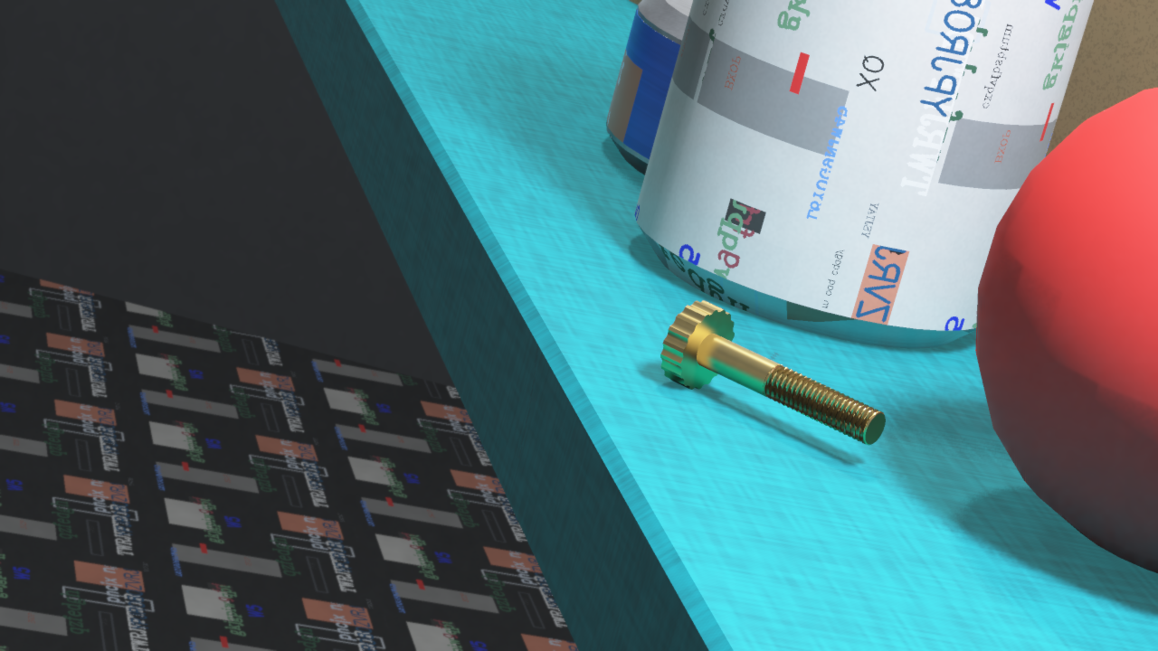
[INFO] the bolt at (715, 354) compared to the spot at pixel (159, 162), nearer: bolt at (715, 354)
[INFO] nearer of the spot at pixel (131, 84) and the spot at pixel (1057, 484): spot at pixel (1057, 484)
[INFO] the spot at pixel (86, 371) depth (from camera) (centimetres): 327
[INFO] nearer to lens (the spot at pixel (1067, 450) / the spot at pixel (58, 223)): spot at pixel (1067, 450)
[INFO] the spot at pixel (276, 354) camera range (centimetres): 349
